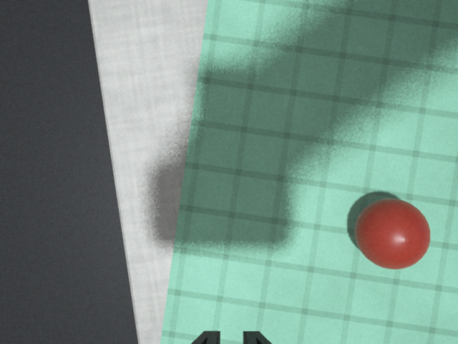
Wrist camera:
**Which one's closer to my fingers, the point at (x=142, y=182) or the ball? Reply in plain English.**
Between the point at (x=142, y=182) and the ball, my fingertips are closest to the ball.

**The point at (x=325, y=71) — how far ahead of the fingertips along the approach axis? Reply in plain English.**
The approach depth from the fingertips to the point at (x=325, y=71) is about 123 millimeters.

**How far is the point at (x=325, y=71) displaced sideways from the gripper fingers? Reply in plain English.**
The horizontal offset in the image from the tool tip to the point at (x=325, y=71) is 62 millimeters to the right.

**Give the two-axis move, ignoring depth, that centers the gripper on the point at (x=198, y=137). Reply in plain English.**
To face the point at (x=198, y=137) head-on, the hand should translate 22 millimeters to the left and 79 millimeters up.

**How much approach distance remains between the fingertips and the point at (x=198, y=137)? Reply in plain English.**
Ignoring sideways offset, the point at (x=198, y=137) is ahead of the fingertips along the approach axis by 124 millimeters.

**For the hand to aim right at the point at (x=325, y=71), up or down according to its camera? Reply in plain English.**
Seen from the hand camera, aiming at the point at (x=325, y=71) calls for a shift up.

